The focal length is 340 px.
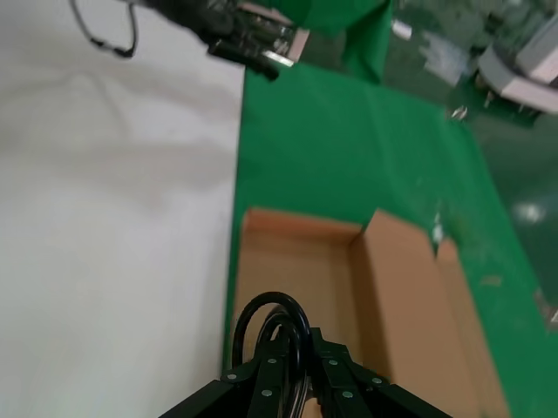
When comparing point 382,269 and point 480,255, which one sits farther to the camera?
point 480,255

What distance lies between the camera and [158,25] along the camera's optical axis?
0.692 m

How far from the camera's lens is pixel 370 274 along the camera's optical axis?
1.569ft

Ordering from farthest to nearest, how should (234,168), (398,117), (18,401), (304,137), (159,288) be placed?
(398,117), (304,137), (234,168), (159,288), (18,401)

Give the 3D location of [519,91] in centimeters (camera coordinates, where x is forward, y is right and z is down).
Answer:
(255.4, 180.3, -90.4)

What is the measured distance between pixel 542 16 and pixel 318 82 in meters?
5.589

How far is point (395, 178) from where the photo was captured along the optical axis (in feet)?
2.225

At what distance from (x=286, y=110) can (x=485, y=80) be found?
2.791 m

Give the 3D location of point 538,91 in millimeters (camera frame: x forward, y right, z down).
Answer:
(2534, 1933, -898)

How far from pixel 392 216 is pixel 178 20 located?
457 mm

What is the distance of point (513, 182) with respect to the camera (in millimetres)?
2236

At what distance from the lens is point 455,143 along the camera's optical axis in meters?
0.829

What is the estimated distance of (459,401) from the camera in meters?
0.452

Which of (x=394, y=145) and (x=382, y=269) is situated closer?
(x=382, y=269)

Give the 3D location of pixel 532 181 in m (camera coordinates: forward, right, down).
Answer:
(2.320, 1.727, -0.204)

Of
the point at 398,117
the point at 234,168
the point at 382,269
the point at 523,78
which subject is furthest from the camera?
the point at 523,78

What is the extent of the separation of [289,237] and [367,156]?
0.905 feet

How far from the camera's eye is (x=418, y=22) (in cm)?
316.5

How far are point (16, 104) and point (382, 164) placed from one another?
0.623 m

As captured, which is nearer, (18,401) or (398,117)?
(18,401)

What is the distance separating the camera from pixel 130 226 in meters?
0.445

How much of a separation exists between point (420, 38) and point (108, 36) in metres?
3.068

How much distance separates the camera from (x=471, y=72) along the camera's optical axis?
9.663 ft
